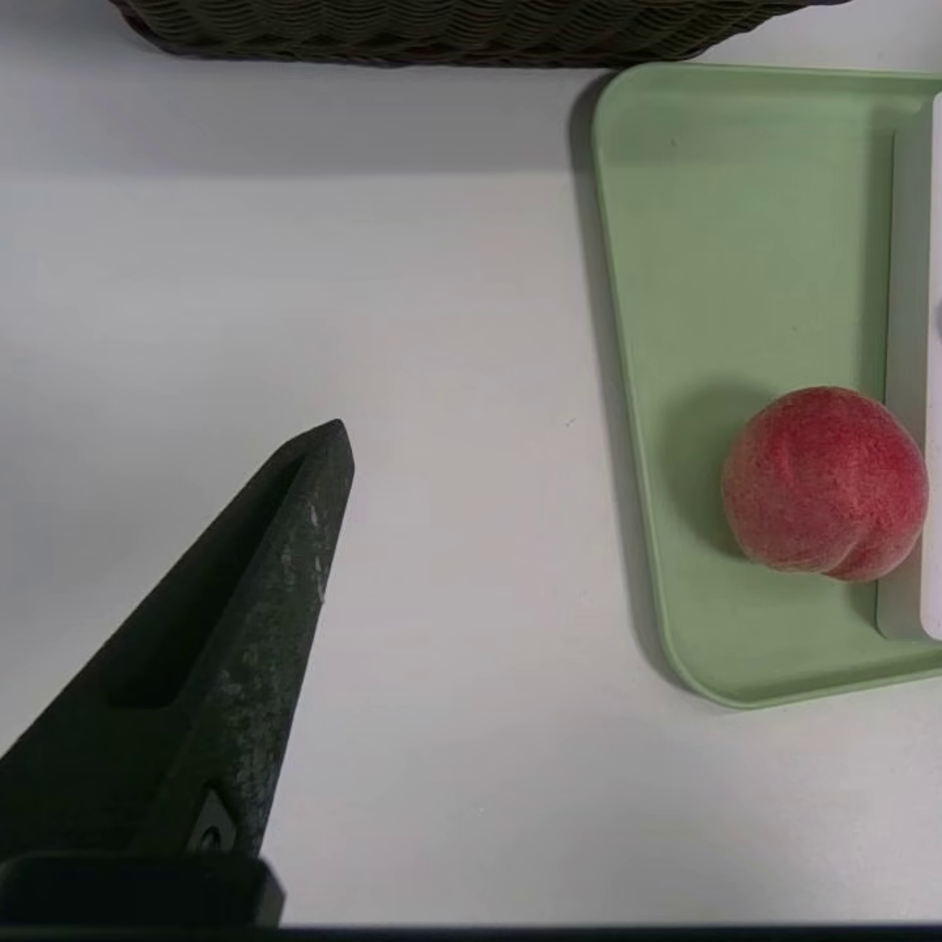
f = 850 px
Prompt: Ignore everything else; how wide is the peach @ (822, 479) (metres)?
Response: About 0.069 metres

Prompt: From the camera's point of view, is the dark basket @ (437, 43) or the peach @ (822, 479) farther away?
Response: The dark basket

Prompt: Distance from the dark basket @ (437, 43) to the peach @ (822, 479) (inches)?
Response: About 8.7 inches

